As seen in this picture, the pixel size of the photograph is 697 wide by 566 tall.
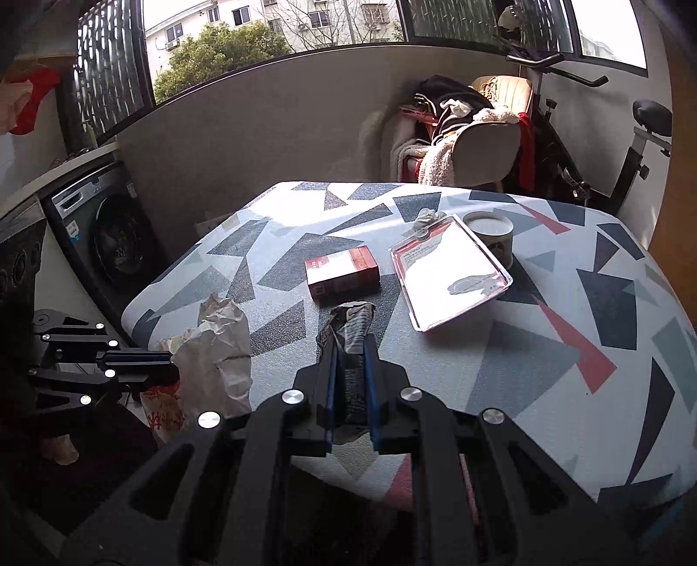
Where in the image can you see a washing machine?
(104, 235)

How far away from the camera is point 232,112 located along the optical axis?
995mm

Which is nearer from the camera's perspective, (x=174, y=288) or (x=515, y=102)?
(x=174, y=288)

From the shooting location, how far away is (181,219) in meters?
1.23

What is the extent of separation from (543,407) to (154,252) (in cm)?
159.3

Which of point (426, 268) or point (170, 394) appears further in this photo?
point (426, 268)

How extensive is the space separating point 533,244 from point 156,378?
47.7cm

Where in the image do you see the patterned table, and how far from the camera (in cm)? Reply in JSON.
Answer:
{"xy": [544, 348], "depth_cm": 21.0}

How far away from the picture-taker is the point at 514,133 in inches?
28.93

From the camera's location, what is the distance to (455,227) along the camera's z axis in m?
0.33

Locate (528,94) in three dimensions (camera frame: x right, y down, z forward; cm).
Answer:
(70.8, -72.9, 68.8)

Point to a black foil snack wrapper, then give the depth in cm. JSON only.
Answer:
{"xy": [350, 330], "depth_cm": 12.2}

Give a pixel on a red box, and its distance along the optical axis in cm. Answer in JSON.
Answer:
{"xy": [342, 270], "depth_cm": 32.9}

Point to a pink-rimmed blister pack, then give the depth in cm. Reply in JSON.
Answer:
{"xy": [448, 271], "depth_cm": 28.3}

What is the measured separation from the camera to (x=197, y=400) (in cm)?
14.1

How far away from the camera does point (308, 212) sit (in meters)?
0.56

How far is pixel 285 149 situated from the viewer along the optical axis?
3.827 feet

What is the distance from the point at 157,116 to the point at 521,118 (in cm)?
161.1

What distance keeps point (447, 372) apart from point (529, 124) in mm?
1009

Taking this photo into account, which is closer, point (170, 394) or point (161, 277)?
point (170, 394)

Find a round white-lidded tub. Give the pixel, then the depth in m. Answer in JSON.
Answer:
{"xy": [489, 229], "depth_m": 0.300}

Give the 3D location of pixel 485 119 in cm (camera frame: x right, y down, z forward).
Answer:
(48.2, -56.4, 73.1)

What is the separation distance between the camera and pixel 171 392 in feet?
0.47
